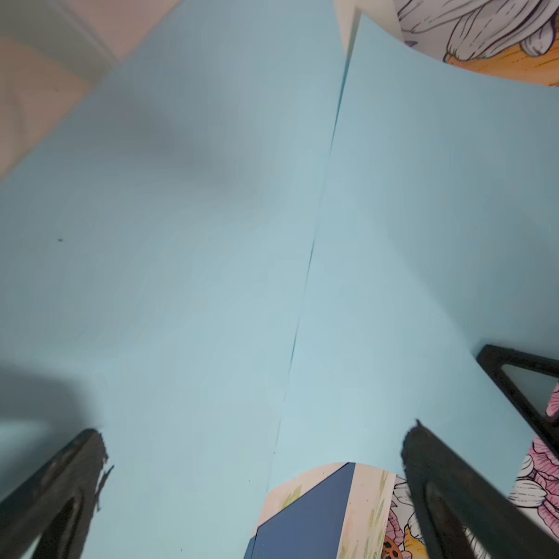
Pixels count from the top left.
Measured along the approach axis, the fingertips are short of the dark navy paper @ column 305, row 525 by 8.3 centimeters.
According to the wrist camera, the dark navy paper @ column 305, row 525 sits relative to the claw's center line at 21.2 centimeters down.
Relative to the jaws, the side-to-side position of the dark navy paper @ column 305, row 525 is 4.0 centimeters right.
